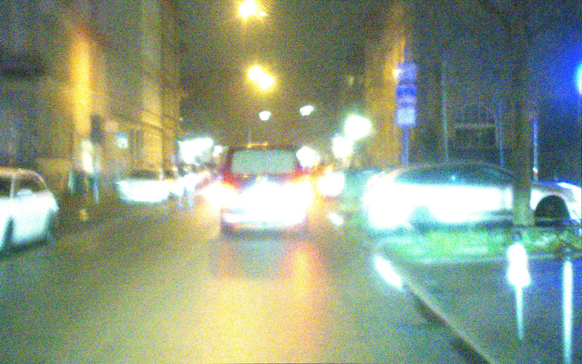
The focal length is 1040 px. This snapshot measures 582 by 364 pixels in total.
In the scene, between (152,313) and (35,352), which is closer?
(35,352)

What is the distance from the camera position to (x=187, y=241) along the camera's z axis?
20694 millimetres

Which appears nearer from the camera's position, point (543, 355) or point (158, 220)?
point (543, 355)

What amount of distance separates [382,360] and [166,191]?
108 ft

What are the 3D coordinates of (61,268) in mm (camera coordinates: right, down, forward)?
(-3521, 1387, 16040)

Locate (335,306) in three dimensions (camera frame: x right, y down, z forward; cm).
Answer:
(51, 142, 1157)

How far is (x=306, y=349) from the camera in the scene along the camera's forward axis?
858cm

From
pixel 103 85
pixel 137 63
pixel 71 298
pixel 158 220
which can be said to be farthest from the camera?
pixel 137 63

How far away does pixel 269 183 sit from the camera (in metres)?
20.7

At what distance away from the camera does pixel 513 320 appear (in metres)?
9.03

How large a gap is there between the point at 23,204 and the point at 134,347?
34.6 feet

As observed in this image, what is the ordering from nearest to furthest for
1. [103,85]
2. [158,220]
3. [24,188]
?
1. [24,188]
2. [158,220]
3. [103,85]

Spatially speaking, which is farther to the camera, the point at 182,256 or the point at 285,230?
the point at 285,230

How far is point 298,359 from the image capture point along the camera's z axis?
8.30m

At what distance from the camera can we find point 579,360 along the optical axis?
832cm

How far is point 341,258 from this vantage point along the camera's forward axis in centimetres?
1666

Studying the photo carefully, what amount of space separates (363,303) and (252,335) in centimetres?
273

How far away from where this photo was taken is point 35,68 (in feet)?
116

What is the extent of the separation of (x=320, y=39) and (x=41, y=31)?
56.1ft

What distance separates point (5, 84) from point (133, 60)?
29030mm

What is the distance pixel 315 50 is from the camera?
25.7 m

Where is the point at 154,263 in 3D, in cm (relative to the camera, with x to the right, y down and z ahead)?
(-215, 134, 1657)

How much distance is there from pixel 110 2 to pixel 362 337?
48053mm
